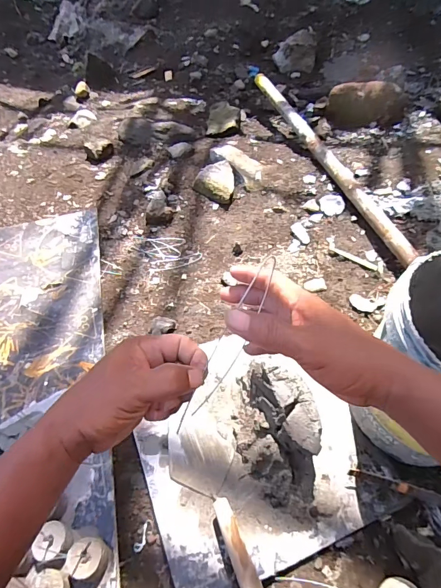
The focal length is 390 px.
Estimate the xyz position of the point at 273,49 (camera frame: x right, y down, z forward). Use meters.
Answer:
(0.243, -1.129, 1.788)

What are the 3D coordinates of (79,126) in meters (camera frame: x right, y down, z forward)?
(-0.536, -0.638, 1.473)

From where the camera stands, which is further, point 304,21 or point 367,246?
point 304,21

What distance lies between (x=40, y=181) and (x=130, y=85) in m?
0.84

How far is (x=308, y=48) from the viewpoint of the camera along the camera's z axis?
1.72 m

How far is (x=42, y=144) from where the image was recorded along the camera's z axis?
1.41 metres

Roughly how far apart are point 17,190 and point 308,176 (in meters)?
0.94

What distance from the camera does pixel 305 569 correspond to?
64.0cm

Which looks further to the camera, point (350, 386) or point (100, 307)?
point (100, 307)

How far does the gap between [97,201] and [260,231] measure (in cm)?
51.0

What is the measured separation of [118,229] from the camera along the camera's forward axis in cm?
113.0

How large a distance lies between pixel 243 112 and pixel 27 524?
160.6cm

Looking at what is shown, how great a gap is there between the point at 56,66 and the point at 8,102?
46.1 cm

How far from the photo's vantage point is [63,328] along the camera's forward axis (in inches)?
34.93

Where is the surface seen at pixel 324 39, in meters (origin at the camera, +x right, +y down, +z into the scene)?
(0.505, -1.230, 1.870)

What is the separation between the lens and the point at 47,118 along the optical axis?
1673 mm

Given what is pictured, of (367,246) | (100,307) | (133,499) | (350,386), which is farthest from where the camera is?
(367,246)

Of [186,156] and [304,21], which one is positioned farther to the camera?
[304,21]

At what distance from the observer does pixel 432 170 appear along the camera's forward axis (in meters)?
1.21

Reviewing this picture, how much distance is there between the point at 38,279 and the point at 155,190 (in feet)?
1.46

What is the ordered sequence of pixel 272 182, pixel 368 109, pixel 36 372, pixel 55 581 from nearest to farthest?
pixel 55 581, pixel 36 372, pixel 272 182, pixel 368 109

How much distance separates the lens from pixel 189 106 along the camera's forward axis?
1618 millimetres

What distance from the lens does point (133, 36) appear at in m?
2.05
